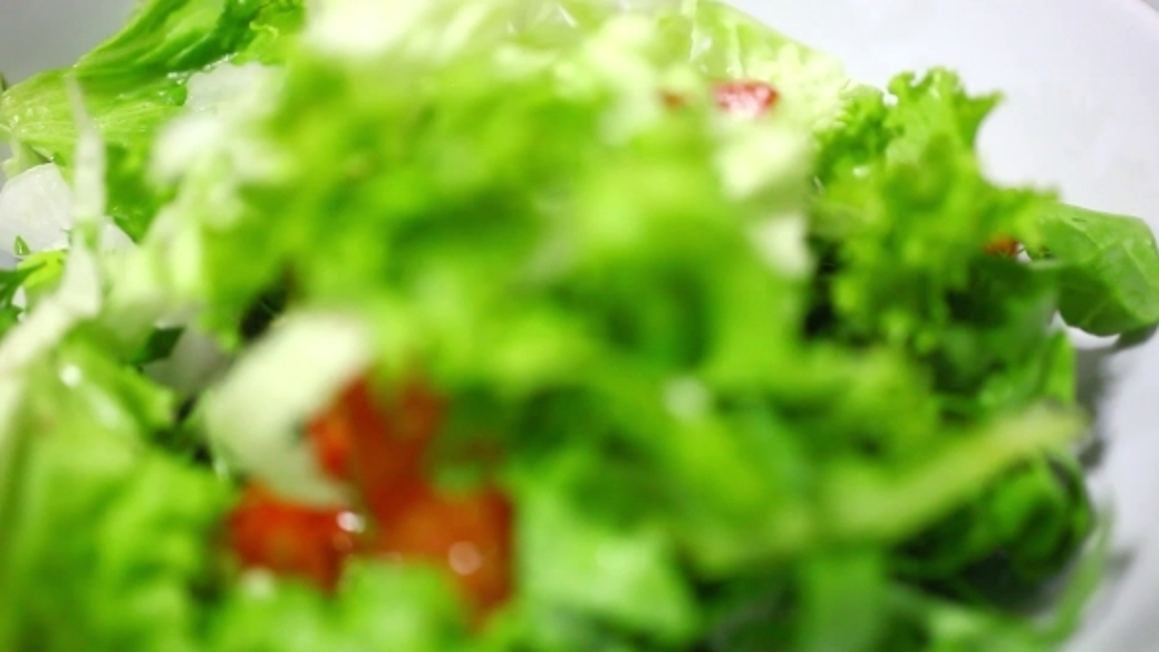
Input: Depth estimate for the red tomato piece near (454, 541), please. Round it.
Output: About 0.21 m.
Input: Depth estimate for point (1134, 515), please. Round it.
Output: About 0.24 m.
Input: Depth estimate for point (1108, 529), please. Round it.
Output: About 0.24 m.
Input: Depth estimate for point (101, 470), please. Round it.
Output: About 0.22 m.
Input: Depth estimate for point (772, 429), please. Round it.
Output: About 0.19 m.
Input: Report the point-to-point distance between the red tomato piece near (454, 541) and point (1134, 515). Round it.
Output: approx 0.09 m
